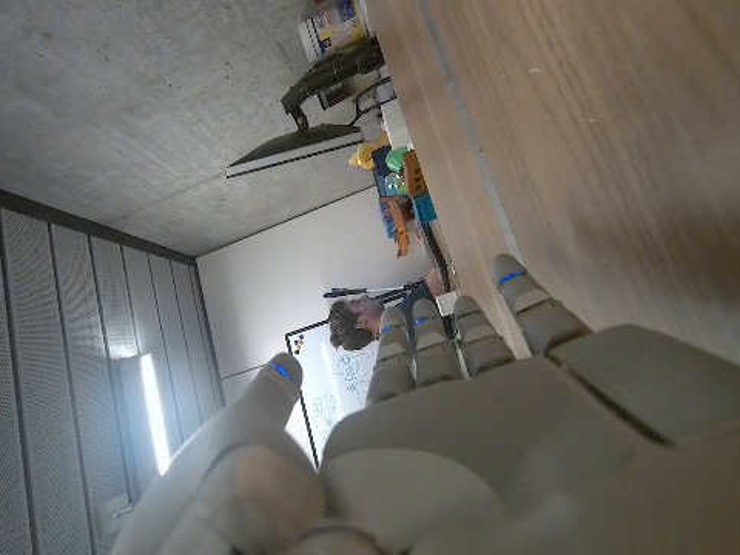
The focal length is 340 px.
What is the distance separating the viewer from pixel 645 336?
7.2cm

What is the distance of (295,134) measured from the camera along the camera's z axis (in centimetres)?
103.0

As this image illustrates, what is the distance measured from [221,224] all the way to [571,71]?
238.6 cm

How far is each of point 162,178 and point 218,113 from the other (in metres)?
0.492

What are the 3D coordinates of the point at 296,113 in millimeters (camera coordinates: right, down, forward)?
(-235, -474, 1087)

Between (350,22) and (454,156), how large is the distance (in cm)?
102.9

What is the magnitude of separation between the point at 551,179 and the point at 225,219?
230.9 cm

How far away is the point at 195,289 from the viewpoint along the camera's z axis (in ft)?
8.035

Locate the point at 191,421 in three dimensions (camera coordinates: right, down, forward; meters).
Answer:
(-1.097, 0.815, 1.985)

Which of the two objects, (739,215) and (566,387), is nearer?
(566,387)

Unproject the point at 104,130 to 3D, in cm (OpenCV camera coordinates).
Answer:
(-102.7, -52.0, 126.9)

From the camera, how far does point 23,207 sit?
1.418 metres

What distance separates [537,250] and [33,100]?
157.0 cm

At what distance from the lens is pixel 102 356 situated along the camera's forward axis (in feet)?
5.090

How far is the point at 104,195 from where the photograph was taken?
1.596 meters

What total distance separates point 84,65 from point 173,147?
0.444m

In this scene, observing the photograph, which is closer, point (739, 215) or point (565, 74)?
point (739, 215)

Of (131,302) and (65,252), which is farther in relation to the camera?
(131,302)

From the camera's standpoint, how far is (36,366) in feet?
4.145

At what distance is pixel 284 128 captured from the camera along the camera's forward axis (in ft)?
5.326

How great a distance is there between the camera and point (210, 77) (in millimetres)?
1232

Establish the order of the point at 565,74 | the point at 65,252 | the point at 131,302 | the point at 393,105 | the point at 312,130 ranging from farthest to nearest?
the point at 131,302 → the point at 65,252 → the point at 312,130 → the point at 393,105 → the point at 565,74

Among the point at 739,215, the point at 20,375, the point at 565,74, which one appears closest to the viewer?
the point at 739,215
